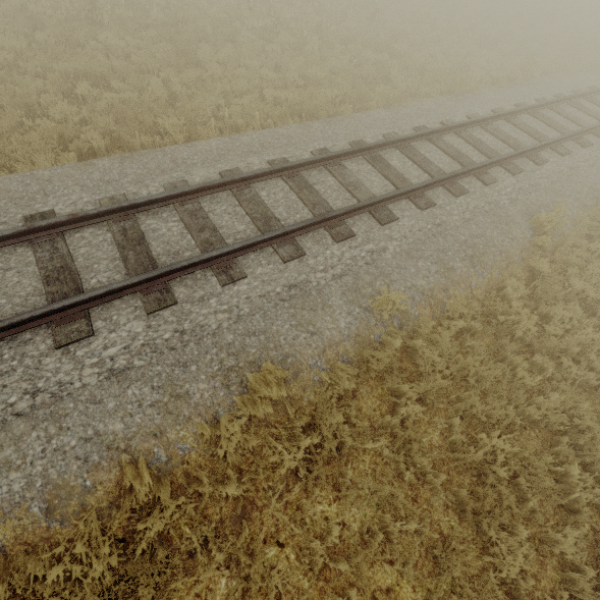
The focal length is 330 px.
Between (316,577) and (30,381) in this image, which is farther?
(30,381)

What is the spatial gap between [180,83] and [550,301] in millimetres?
10416

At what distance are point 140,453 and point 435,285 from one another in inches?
201

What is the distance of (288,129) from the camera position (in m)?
7.84

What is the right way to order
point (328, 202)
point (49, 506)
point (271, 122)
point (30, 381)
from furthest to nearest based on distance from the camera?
point (271, 122) > point (328, 202) > point (30, 381) > point (49, 506)

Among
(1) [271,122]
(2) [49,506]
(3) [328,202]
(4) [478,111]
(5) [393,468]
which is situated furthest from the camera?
(4) [478,111]

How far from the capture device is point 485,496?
398 centimetres

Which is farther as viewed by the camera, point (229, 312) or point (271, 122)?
point (271, 122)

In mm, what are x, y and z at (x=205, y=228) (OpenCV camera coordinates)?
(-1572, -1187, 5339)

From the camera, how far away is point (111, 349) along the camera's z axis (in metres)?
4.08

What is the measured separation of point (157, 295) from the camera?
14.8ft

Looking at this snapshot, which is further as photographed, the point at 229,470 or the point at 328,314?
the point at 328,314

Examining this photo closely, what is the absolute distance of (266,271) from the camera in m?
5.11

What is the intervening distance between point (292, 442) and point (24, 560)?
2891mm

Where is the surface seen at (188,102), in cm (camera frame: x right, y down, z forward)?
(-285, -507, 818)

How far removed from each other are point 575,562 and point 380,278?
4.27 metres

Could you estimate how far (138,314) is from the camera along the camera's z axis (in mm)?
4373

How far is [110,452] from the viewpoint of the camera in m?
3.61

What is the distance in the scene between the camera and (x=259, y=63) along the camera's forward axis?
995 cm

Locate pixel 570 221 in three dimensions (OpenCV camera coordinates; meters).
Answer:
(6.33, -1.85, 7.70)

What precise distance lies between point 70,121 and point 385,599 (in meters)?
9.96

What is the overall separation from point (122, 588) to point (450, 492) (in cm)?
388

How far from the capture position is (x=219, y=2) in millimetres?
12447
